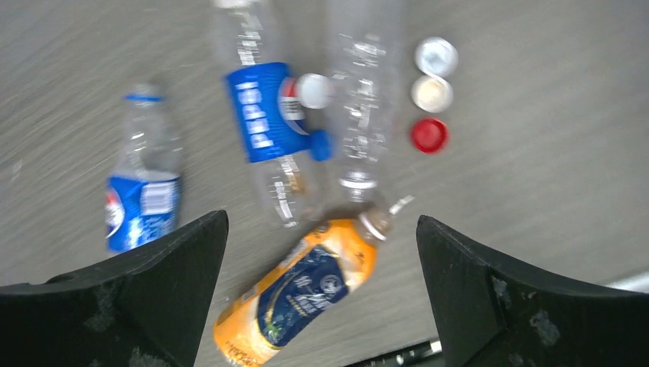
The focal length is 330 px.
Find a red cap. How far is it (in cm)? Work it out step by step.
Position in the image: (428, 133)
Opposite edges: (412, 127), (445, 143)
Apparent size = sqrt((445 - 412)^2 + (143 - 127)^2) = 37 px
Actual size ≈ 3.4 cm
Distance = focal length * actual size / apparent size = 330 * 3.4 / 37 = 30.3 cm
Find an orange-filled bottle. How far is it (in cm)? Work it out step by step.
Position in the image: (325, 269)
Opposite edges: (295, 247), (338, 301)
Apparent size = sqrt((338 - 295)^2 + (301 - 247)^2) = 69 px
Actual size ≈ 6.4 cm
Distance = focal length * actual size / apparent size = 330 * 6.4 / 69 = 30.6 cm
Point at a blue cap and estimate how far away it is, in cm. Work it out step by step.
Position in the image: (321, 147)
Opposite edges: (319, 130), (321, 160)
Apparent size = sqrt((321 - 319)^2 + (160 - 130)^2) = 30 px
Actual size ≈ 2.9 cm
Distance = focal length * actual size / apparent size = 330 * 2.9 / 30 = 31.9 cm
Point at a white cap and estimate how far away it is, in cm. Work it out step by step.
Position in the image: (314, 88)
Opposite edges: (314, 74), (314, 108)
Apparent size = 108 - 74 = 34 px
Actual size ≈ 3.1 cm
Distance = focal length * actual size / apparent size = 330 * 3.1 / 34 = 30.1 cm
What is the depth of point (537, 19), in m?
0.28
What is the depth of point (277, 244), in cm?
36.0
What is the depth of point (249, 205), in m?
0.35
